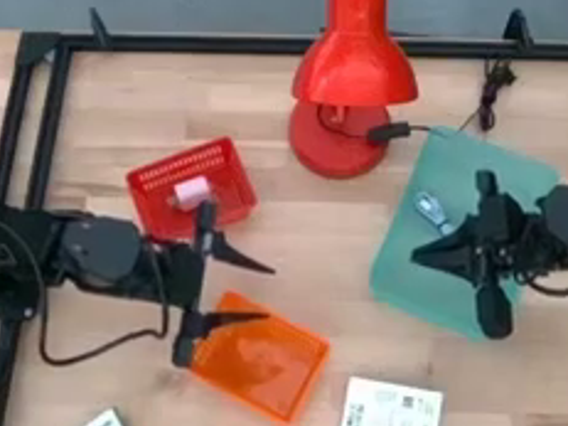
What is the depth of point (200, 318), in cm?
84.5
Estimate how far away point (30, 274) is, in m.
0.81
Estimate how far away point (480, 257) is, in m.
0.86
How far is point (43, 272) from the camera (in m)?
0.81
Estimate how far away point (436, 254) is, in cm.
87.2
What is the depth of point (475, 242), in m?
0.88
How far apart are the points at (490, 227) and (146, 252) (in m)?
0.37
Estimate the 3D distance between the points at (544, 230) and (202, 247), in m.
0.37
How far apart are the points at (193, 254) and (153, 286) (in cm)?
6.8
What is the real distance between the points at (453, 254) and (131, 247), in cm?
34.4
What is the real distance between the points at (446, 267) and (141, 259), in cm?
33.5
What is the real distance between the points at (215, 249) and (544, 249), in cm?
35.5
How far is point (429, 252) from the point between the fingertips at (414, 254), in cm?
2.1
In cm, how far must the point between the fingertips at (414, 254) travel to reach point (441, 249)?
3.1
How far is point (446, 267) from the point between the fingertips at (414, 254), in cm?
3.9
